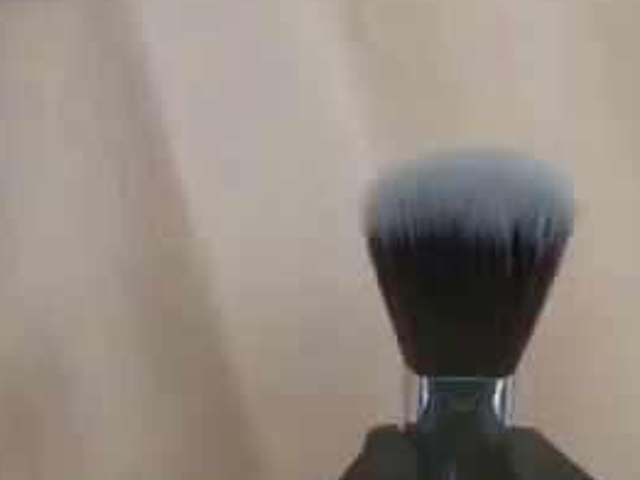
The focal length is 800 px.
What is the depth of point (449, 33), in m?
0.174
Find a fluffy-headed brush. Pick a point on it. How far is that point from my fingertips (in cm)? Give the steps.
Where the fingertips would meet: pixel (447, 466), depth ≈ 10.9 cm
Fluffy-headed brush: pixel (467, 206), depth ≈ 9.0 cm
Ahead = object depth - fingertip depth = 9.0 - 10.9 = -1.9 cm
Right of the fingertips ≈ 0.0 cm
Down from the fingertips ≈ -3.3 cm
Distance = sqrt(ahead^2 + right^2 + down^2) = sqrt((-1.9)^2 + 0.0^2 + (-3.3)^2) = 3.8 cm
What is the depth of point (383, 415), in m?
0.166
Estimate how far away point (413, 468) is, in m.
0.092
